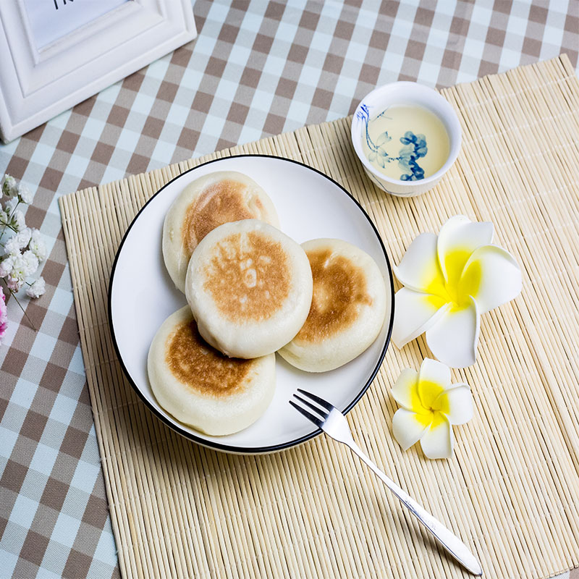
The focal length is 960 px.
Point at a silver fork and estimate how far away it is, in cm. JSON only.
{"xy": [344, 436], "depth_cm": 55.3}
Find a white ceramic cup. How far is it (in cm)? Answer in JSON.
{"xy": [405, 98], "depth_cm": 64.1}
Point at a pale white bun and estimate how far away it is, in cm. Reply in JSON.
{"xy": [249, 289], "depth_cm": 55.0}
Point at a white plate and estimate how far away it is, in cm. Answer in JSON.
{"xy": [161, 296], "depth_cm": 59.0}
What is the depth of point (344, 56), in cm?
71.2
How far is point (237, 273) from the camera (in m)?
0.552
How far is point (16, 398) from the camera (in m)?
0.617
